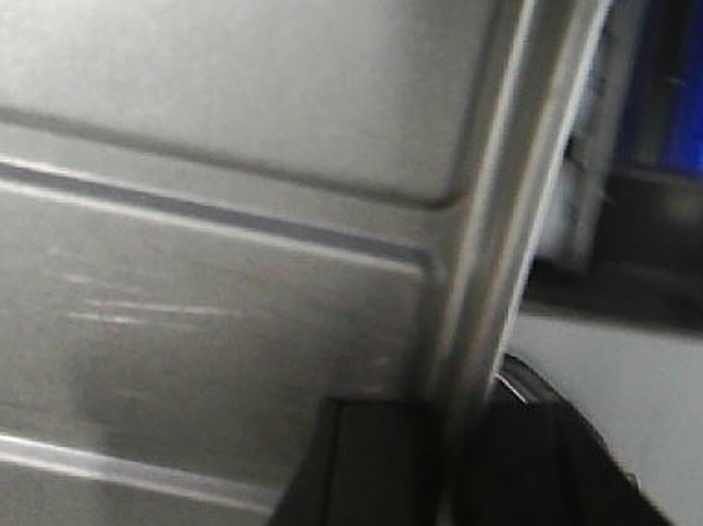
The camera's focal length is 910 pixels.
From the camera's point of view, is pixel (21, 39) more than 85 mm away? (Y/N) Y
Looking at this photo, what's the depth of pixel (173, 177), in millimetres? 119
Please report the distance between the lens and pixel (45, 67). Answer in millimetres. 116
